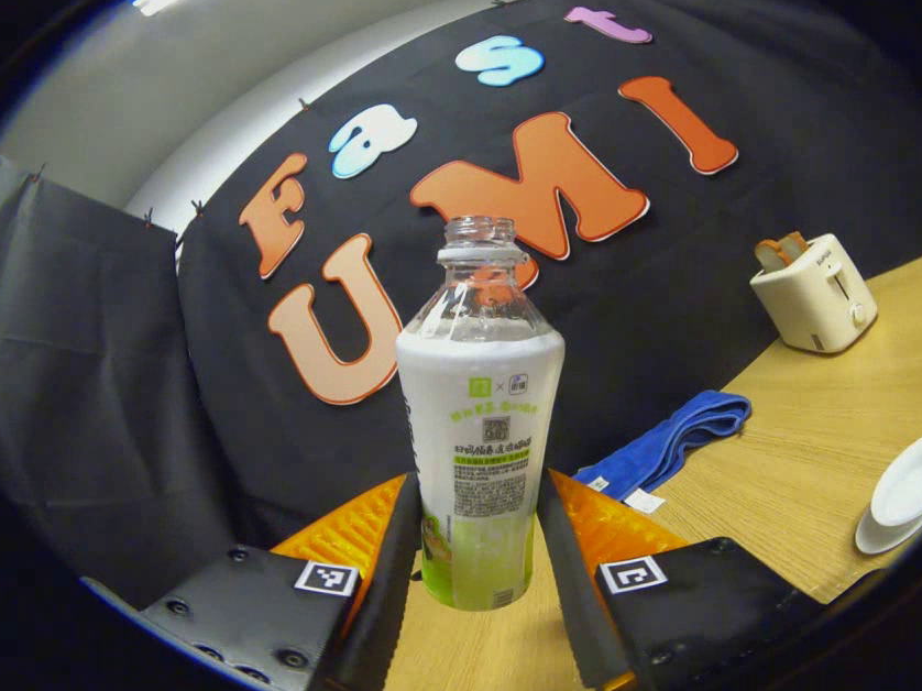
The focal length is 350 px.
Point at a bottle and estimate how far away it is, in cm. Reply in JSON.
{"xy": [481, 423], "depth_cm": 9.7}
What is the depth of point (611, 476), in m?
0.45
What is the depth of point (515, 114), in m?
0.63
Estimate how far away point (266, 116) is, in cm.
107.2
